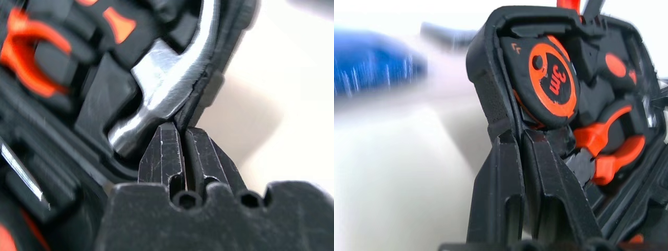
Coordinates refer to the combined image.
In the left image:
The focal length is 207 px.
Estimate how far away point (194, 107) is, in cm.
9.8
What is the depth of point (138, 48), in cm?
10.7
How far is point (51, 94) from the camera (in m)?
0.14
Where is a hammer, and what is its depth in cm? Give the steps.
Position in the image: (169, 86)
Opposite edges: (109, 142), (219, 16)
Size in pixels = √((219 - 109)² + (142 - 16)²) = 167 px
Real size ≈ 8.6 cm
Distance from the camera = focal length × real size / size in pixels = 207 × 8.6 / 167 = 10.7 cm
